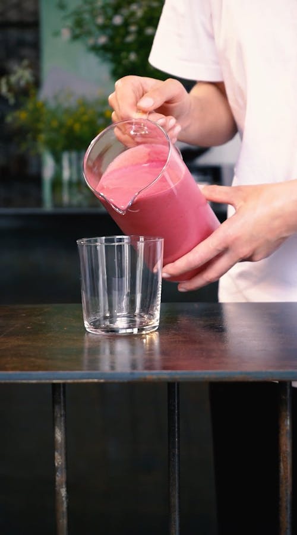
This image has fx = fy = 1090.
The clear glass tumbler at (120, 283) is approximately 3.5 inches in width.
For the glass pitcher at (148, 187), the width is 3.4 inches.
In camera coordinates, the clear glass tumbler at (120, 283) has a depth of 38.7 inches.
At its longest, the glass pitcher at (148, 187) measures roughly 6.2 inches.
